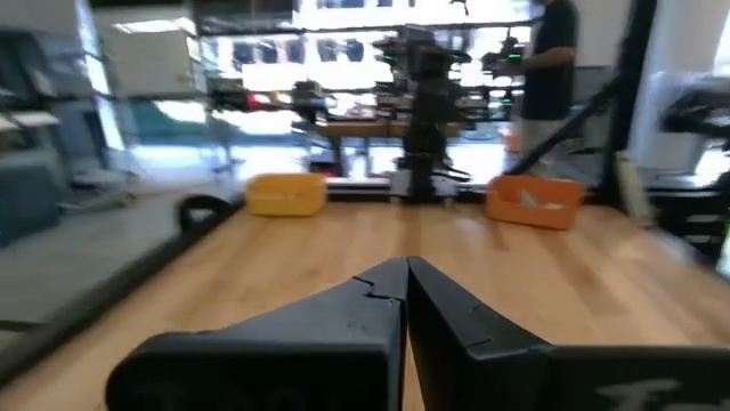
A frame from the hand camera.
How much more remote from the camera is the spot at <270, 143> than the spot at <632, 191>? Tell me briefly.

3.39 m.

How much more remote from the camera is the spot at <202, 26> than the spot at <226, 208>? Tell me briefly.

3.08 m.

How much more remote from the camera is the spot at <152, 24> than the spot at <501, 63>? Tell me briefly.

1.60 m.

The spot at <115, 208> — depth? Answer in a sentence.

It's about 3.27 m away.

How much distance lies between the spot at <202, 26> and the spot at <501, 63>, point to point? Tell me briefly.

Straight line: 3.13 m.

